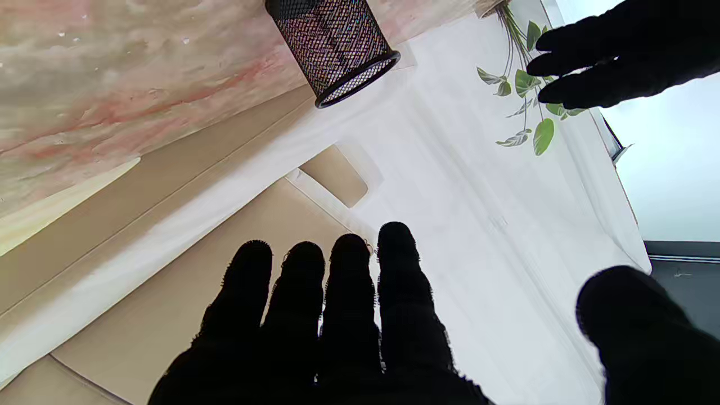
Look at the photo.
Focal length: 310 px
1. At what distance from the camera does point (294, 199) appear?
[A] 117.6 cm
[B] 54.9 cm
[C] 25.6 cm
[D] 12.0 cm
[B] 54.9 cm
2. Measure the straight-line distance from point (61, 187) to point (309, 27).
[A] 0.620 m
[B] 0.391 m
[B] 0.391 m
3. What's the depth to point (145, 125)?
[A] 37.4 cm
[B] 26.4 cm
[A] 37.4 cm
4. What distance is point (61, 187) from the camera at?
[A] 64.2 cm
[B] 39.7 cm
[B] 39.7 cm
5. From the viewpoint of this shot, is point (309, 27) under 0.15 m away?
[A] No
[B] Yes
[A] No
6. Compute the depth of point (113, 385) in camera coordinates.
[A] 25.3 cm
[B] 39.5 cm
[B] 39.5 cm
